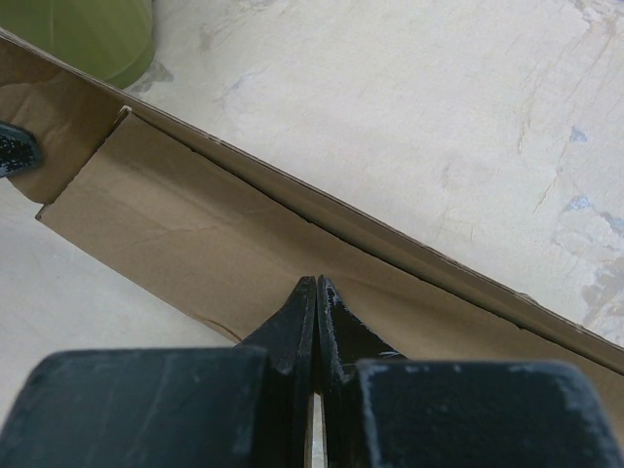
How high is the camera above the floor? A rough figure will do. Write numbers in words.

thirty-two centimetres

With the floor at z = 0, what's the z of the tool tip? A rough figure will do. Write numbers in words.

eighteen centimetres

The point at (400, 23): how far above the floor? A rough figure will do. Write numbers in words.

zero centimetres

